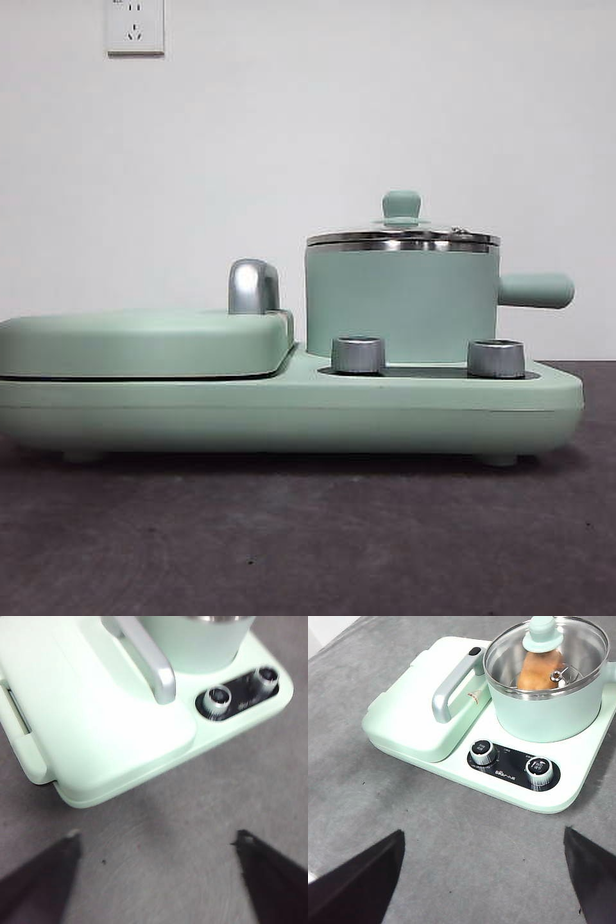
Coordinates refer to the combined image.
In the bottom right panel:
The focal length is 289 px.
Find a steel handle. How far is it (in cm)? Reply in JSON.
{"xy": [453, 684], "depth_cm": 41.0}
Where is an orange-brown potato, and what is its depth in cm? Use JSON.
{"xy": [537, 671], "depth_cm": 36.4}
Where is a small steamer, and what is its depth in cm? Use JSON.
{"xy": [549, 713], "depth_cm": 35.5}
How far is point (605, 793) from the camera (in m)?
0.397
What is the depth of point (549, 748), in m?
0.394
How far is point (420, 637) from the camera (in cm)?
76.3
